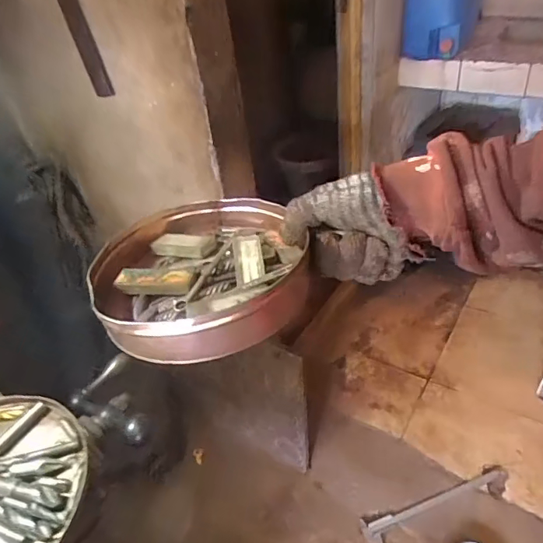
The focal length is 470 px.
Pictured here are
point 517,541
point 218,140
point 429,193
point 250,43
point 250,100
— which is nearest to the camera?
point 429,193

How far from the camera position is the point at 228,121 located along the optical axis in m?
0.887

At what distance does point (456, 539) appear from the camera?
1142 mm

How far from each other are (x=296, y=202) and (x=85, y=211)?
0.938m

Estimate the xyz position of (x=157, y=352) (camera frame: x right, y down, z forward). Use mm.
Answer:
(-93, 66, 381)

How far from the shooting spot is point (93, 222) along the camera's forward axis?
4.061 ft

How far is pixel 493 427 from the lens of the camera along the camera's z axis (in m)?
1.329

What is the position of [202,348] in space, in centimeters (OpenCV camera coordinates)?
(-5.6, 6.2, 37.8)

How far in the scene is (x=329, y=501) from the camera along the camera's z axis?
48.07 inches

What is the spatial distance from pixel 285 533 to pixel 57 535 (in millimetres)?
944

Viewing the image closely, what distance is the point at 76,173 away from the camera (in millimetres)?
1158

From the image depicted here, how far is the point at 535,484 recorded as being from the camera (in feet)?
3.922

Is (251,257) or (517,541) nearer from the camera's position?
(251,257)

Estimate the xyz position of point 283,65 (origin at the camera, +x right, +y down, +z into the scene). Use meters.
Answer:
(0.040, -0.686, 1.553)

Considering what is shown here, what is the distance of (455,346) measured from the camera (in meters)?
1.632

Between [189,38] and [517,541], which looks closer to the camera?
[189,38]

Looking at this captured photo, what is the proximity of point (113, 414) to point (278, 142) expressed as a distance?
1.547 m

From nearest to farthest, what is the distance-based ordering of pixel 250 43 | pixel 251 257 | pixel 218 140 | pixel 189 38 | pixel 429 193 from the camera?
pixel 429 193, pixel 251 257, pixel 189 38, pixel 218 140, pixel 250 43

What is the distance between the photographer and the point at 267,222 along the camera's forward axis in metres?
0.515

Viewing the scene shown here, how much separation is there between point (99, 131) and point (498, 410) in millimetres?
1310

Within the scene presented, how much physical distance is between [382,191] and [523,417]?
1231 millimetres

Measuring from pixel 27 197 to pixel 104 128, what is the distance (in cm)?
31.9

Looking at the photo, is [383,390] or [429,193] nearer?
[429,193]
